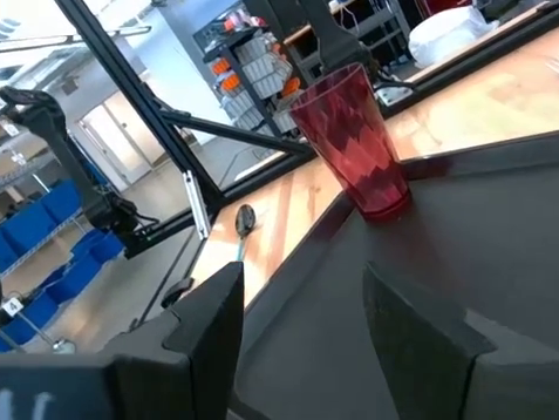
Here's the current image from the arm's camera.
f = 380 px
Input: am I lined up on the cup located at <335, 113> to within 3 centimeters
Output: no
